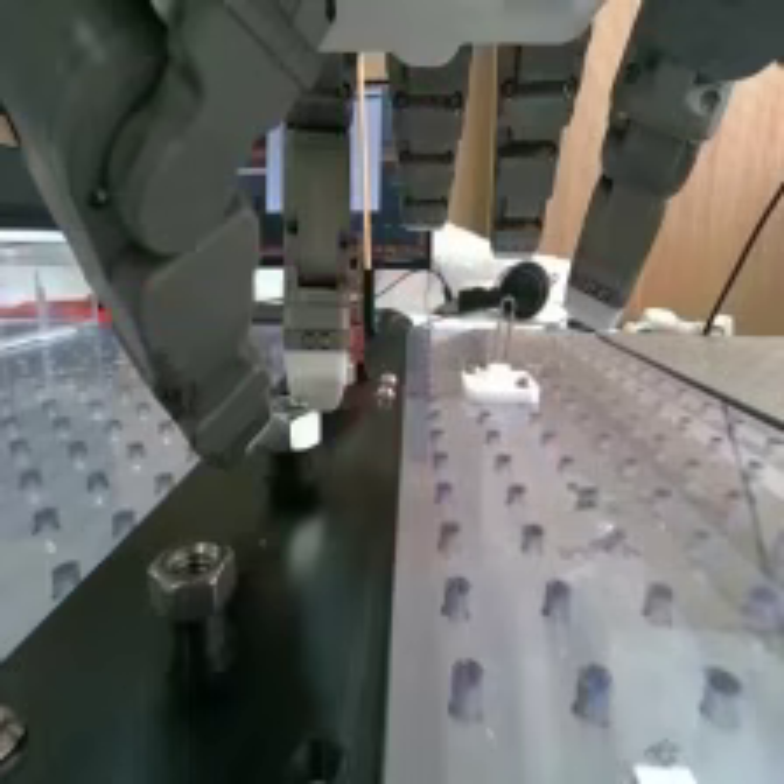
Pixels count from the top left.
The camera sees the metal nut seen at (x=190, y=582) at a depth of 8 centimetres.
